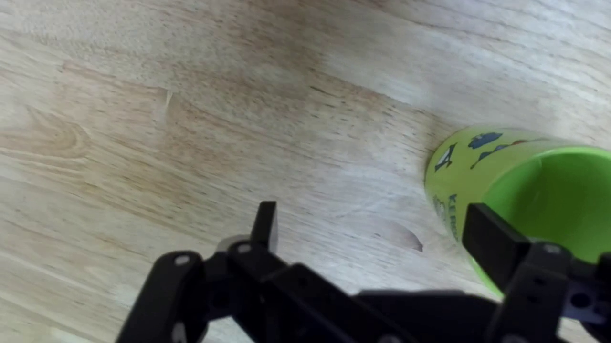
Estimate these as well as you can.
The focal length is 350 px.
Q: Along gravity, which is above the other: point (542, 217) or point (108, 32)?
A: point (542, 217)
